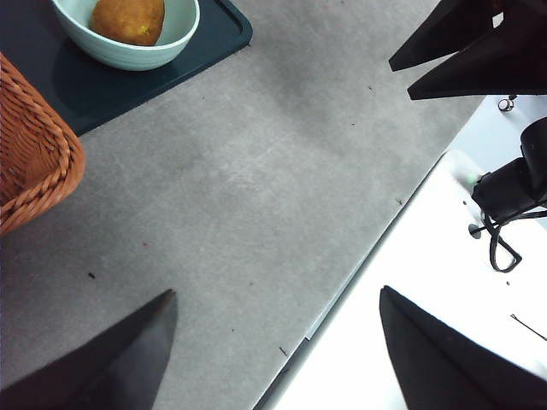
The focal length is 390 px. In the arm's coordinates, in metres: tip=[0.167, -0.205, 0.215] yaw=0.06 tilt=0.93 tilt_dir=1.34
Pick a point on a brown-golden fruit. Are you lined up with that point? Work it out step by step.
Brown-golden fruit: pixel (129, 19)
Going straight down, the gripper lands at: (185, 372)
Gap right in the picture: about -0.088 m
Gap up in the picture: about 0.265 m
Picture right, in the arm's axes = (cos(yaw), sin(yaw)) = (cos(0.06), sin(0.06)) = (0.998, 0.060)
Picture up, in the arm's axes = (-sin(yaw), cos(yaw)) = (-0.060, 0.998)
Move = gap right * picture right + gap up * picture up = -0.088 * (0.998, 0.060) + 0.265 * (-0.060, 0.998) = (-0.104, 0.259) m
New position = tip + move = (0.167, -0.205) + (-0.104, 0.259) = (0.063, 0.054) m
Length of the move = sqrt((-0.104)^2 + 0.259^2) = 0.279 m
Lined up (within 0.02 m)? 0.279 >= 0.02, so no
